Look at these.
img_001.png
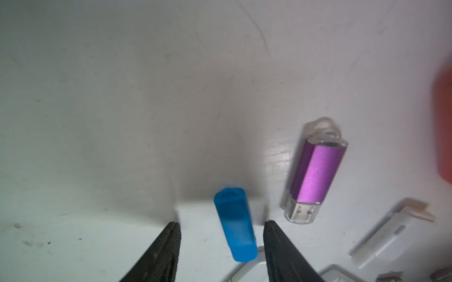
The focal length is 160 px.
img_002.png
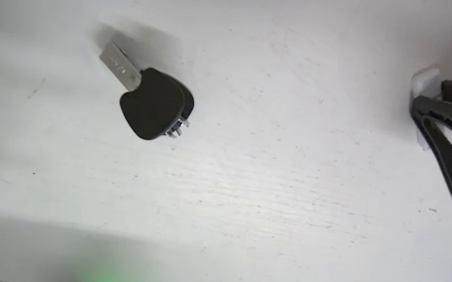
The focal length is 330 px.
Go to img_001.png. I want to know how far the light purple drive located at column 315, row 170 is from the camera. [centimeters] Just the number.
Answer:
7.5
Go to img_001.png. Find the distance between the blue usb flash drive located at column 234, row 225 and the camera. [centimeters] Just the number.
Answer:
9.0
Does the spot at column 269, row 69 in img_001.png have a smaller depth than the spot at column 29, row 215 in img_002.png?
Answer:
Yep.
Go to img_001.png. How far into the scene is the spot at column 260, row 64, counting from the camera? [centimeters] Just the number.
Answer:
6.1
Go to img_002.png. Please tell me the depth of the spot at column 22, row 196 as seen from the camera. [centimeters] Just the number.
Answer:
20.8
